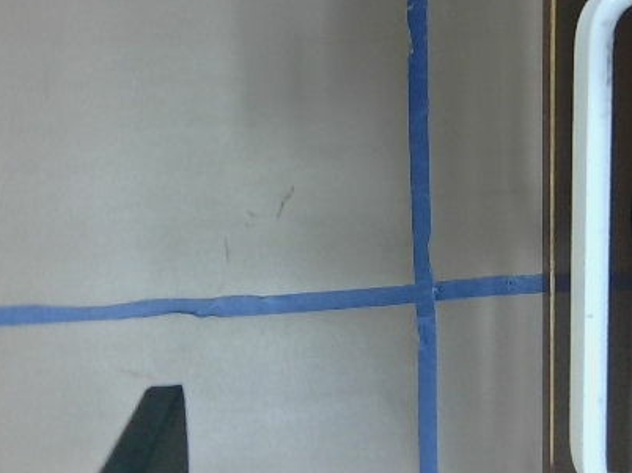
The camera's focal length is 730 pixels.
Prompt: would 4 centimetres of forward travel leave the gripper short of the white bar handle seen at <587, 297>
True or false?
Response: true

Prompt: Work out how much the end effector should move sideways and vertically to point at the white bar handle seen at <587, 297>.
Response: 5.9 centimetres to the right; 0.2 centimetres up

